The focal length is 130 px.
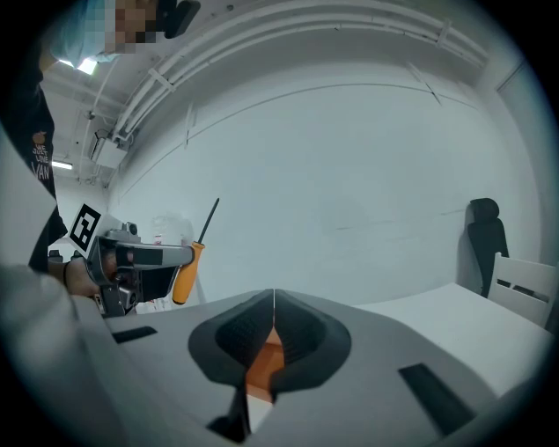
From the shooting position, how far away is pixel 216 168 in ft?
3.099

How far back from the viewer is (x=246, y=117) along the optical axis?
2.933ft

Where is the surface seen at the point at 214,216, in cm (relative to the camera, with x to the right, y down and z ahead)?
(-48.6, -5.5, 93.3)

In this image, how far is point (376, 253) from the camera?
0.636 meters

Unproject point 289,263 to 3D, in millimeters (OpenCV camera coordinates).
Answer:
(58, 238, 770)

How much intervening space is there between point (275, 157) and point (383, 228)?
2.536 ft

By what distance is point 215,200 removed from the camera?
93.5 centimetres

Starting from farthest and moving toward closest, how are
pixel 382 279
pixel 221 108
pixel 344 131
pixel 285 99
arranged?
pixel 221 108, pixel 285 99, pixel 344 131, pixel 382 279

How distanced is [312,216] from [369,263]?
1.389ft

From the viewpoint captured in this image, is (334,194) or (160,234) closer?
(334,194)

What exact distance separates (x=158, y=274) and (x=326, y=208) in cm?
74.0

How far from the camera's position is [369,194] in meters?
0.657

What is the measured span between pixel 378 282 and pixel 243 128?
1.400 metres

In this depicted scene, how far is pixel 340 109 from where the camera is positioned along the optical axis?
2.295ft

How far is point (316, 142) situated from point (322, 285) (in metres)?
0.865

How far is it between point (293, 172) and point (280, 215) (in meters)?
0.271

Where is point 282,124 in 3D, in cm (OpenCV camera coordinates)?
(2.0, -69.7, 80.8)

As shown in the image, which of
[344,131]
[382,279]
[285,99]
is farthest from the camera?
[285,99]

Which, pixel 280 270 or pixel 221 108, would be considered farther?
pixel 221 108

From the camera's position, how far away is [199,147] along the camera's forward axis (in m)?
1.023

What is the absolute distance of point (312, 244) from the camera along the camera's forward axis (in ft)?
2.415

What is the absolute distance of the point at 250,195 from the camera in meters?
0.852
